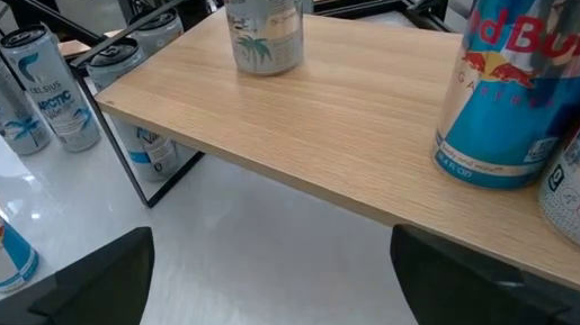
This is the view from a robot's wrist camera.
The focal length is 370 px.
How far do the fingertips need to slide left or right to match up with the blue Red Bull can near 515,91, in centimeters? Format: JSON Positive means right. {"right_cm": 10.3}
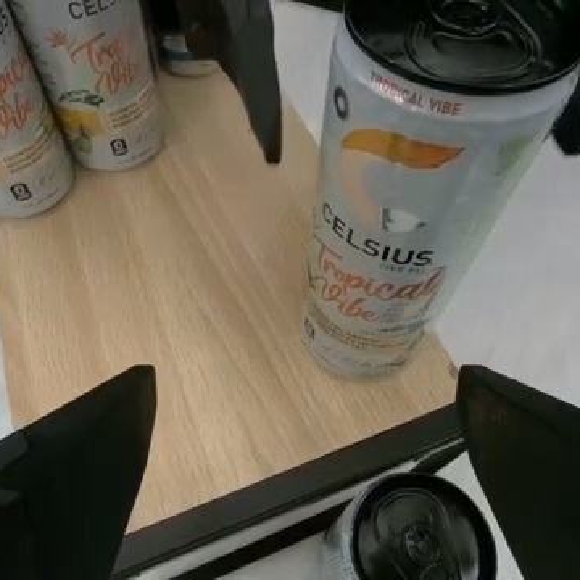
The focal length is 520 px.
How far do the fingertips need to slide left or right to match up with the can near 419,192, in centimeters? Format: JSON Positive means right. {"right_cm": 2.9}
